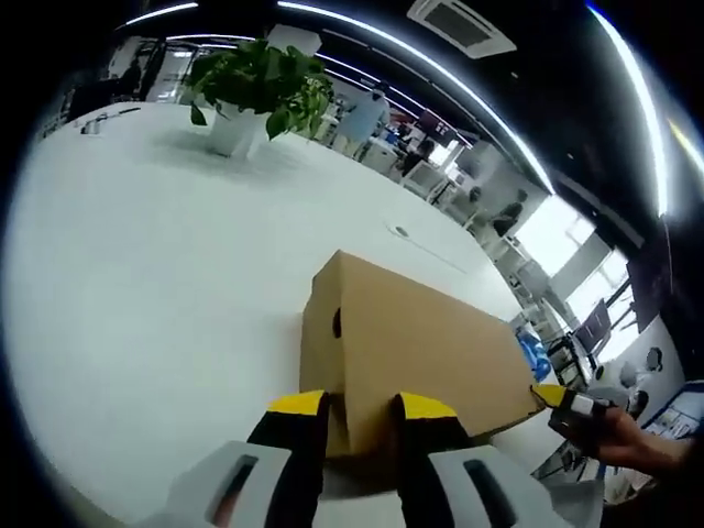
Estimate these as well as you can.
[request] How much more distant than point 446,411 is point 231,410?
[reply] 55 mm
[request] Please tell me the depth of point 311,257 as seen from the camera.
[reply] 321 mm
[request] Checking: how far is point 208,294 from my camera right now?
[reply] 195 mm
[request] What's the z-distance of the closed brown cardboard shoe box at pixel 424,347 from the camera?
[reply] 151 mm
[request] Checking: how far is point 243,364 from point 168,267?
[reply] 135 mm
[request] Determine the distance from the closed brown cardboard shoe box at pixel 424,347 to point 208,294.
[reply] 203 mm
